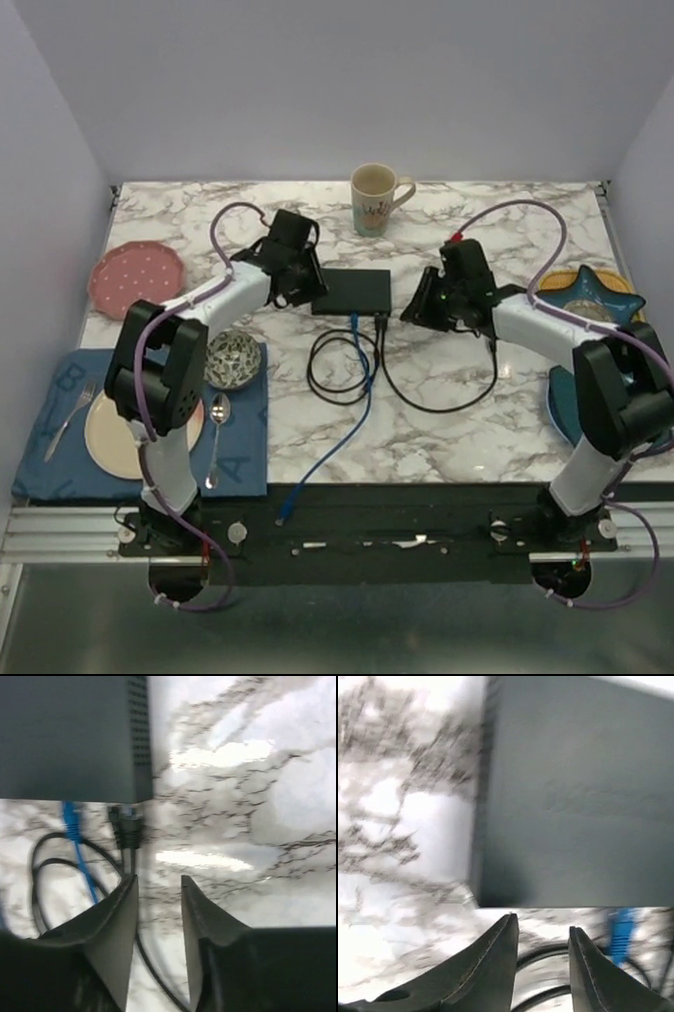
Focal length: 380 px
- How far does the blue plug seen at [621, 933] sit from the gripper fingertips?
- About 0.075 m.
